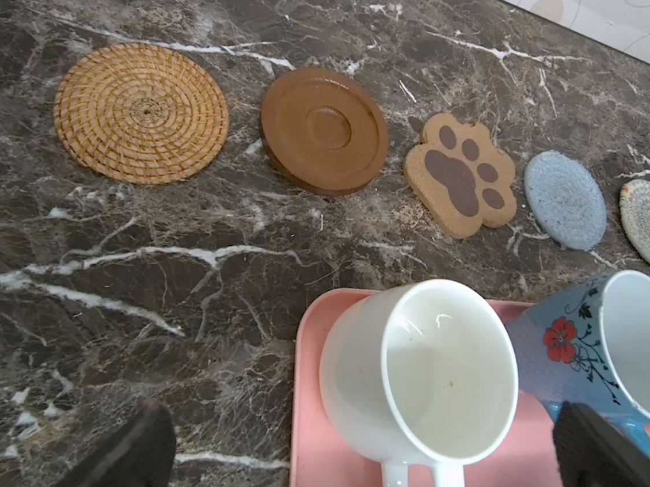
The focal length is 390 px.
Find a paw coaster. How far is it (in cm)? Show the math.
Pixel: (459, 174)
Edge pixels: (425, 124), (500, 225)
Span in pixels = √((500 - 425)² + (225 - 124)²) = 126 px
Real span ≈ 11.2 cm
Distance from the camera = focal length × real span / span in pixels = 390 × 11.2 / 126 = 34.7 cm
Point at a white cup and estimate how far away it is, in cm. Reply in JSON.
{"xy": [417, 361], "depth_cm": 27.9}
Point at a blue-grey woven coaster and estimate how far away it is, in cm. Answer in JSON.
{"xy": [559, 183], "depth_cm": 41.1}
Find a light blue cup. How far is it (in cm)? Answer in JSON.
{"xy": [609, 361], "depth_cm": 21.1}
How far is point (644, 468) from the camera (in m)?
0.071
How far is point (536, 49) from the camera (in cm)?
50.5
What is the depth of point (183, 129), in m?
0.276
